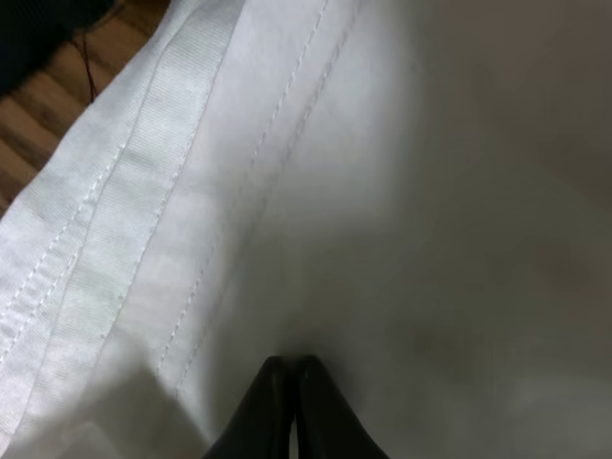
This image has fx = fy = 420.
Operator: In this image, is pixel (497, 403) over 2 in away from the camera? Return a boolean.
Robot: true
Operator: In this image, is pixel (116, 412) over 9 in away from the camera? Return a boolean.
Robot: false
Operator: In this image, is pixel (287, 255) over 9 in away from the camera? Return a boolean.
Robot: false
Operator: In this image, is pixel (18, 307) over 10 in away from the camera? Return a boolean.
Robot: false
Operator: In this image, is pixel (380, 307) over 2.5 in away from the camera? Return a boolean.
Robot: true
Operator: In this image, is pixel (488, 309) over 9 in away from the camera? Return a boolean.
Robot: false
